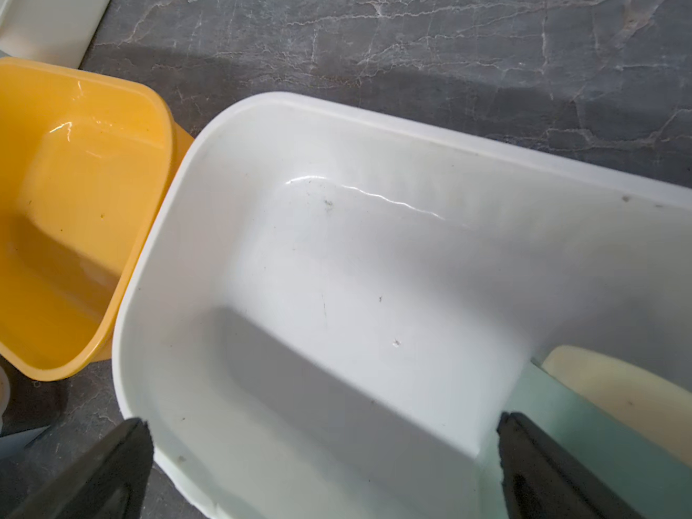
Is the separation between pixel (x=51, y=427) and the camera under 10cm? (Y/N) N
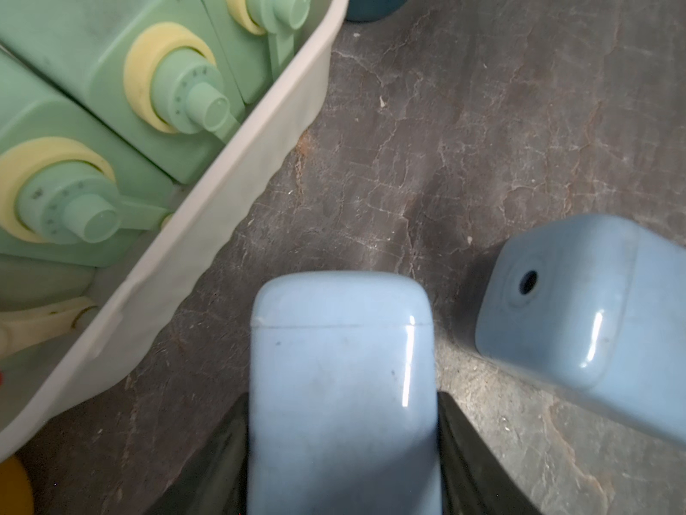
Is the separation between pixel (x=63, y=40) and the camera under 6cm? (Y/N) N
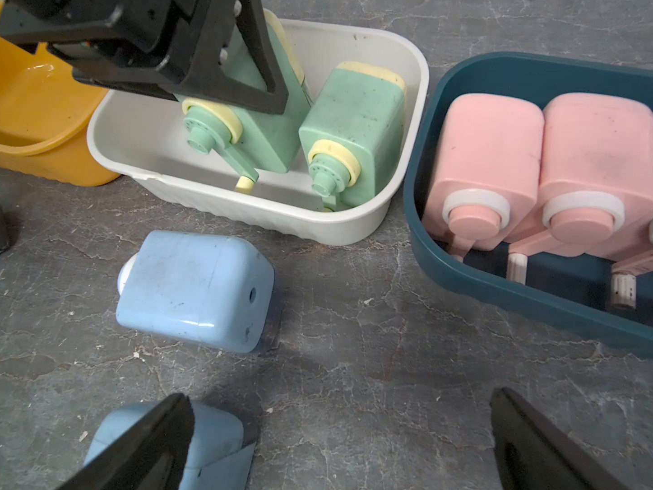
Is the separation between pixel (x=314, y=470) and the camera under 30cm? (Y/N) Y
